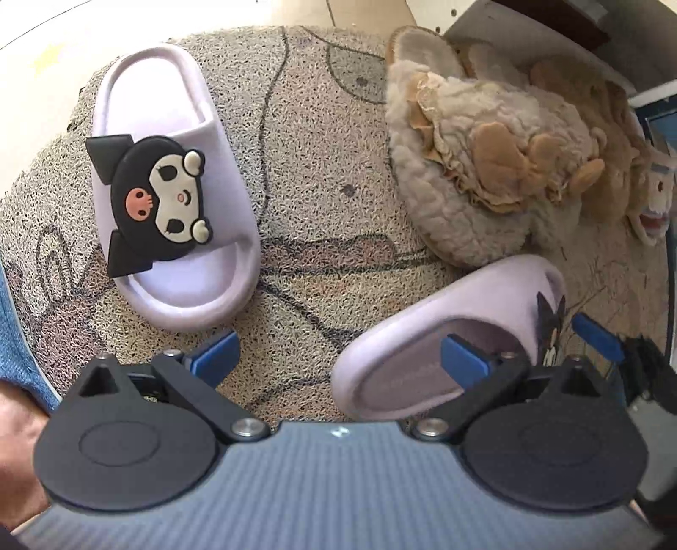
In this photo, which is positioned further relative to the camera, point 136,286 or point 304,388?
point 304,388

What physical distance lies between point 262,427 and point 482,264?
0.634 feet

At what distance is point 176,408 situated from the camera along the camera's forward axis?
0.204 ft

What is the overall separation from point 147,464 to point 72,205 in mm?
211

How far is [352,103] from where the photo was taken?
0.727 feet

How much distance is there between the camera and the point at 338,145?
21.7 centimetres

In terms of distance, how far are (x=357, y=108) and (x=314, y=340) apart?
17.4cm

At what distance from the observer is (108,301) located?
170 millimetres

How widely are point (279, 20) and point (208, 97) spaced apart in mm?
114

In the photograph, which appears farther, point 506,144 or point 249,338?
point 249,338

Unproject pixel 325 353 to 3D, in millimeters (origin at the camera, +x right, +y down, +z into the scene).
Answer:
(-11, 59, 210)

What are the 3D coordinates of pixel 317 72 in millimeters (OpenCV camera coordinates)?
(-19, -150, 214)

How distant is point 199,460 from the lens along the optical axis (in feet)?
0.16

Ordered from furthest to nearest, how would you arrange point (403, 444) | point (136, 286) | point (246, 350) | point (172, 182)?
point (246, 350) → point (136, 286) → point (172, 182) → point (403, 444)

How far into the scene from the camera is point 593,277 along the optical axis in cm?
31.3

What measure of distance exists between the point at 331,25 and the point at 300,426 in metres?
0.29

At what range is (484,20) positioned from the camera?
0.20 m

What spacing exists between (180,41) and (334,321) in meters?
0.25

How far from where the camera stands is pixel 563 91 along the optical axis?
0.25 meters

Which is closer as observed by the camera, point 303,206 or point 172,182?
point 172,182

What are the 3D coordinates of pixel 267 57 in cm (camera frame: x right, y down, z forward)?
(-5.7, -16.1, 20.3)

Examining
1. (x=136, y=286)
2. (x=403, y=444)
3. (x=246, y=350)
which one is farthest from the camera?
(x=246, y=350)

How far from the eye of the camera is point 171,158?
0.12m
